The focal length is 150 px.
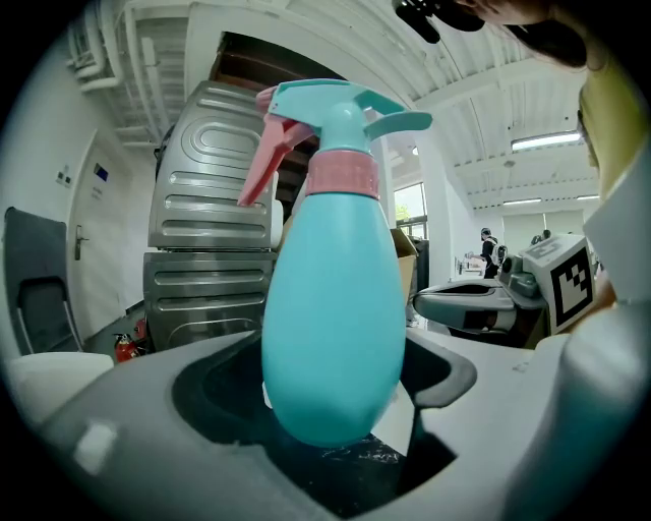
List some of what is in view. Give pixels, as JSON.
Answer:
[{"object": "spray bottle", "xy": [333, 305]}]

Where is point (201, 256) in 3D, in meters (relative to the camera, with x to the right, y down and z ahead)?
(-0.443, -0.004, 0.461)

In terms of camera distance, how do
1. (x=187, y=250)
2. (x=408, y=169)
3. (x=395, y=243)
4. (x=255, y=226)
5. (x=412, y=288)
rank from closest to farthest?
(x=187, y=250)
(x=255, y=226)
(x=395, y=243)
(x=412, y=288)
(x=408, y=169)

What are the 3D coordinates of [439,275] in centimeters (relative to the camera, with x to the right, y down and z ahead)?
(122.7, 18.5, 143.4)

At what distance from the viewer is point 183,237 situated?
0.419 meters

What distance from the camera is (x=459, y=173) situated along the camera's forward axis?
239.4 centimetres

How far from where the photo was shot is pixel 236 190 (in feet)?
1.720

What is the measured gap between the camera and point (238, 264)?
0.541 m

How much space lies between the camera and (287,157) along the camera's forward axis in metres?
1.486

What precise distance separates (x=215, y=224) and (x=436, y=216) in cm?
189.9

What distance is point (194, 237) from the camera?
0.444 meters

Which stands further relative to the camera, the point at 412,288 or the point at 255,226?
the point at 412,288

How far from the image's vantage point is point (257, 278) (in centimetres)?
58.7

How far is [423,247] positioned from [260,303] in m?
1.872

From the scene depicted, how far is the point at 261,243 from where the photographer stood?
594 mm

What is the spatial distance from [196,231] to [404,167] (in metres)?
6.724

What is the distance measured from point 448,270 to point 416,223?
6.349 metres

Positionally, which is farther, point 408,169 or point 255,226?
point 408,169
